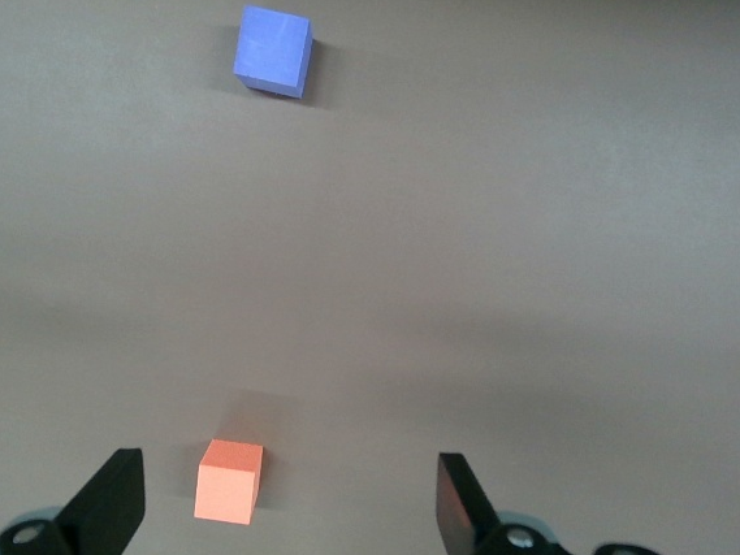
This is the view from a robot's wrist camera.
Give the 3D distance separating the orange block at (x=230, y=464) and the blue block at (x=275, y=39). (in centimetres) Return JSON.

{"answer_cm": 42.8}

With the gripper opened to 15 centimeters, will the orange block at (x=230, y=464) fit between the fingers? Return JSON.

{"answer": true}

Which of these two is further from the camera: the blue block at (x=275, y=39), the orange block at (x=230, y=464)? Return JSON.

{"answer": "orange block"}

